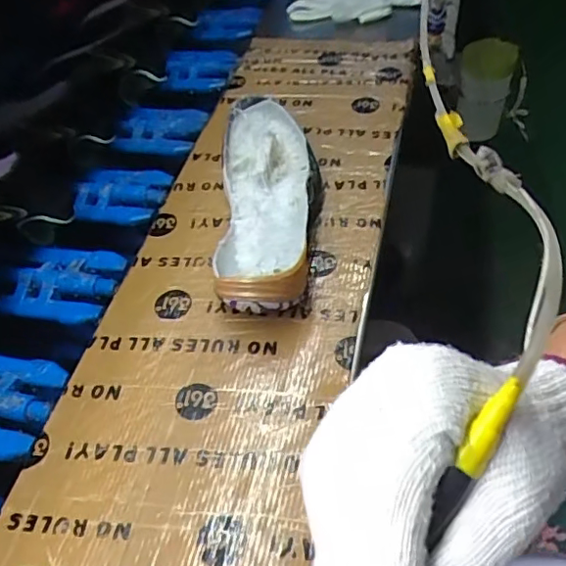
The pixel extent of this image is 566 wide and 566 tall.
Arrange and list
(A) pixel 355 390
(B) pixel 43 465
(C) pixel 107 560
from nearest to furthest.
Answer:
(A) pixel 355 390 → (C) pixel 107 560 → (B) pixel 43 465

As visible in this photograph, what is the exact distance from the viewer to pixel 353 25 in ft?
2.521

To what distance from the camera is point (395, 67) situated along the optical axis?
69.7 centimetres

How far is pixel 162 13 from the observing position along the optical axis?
83.7 centimetres

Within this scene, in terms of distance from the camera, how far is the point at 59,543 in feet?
1.242

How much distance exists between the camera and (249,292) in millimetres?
427

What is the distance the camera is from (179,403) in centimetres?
43.8

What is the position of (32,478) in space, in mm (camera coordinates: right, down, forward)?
(-187, 146, 409)

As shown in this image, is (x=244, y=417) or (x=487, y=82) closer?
(x=244, y=417)

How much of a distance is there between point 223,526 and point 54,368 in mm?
241

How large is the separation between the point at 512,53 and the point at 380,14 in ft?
0.625

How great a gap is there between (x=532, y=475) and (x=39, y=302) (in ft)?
1.675

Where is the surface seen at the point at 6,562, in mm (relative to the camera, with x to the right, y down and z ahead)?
(-189, 191, 373)

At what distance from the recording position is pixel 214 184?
597 millimetres

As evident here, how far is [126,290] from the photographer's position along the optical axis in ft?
1.706

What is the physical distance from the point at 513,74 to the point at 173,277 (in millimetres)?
561

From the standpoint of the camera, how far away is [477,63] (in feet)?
2.527

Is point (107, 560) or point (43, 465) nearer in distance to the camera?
point (107, 560)

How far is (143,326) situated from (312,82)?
1.334 ft

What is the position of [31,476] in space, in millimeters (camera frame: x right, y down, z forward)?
(-188, 145, 410)

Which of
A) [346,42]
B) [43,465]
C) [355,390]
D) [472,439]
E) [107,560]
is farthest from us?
[346,42]

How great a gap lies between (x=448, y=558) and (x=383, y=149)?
0.489 m

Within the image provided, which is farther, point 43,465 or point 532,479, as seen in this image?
point 43,465
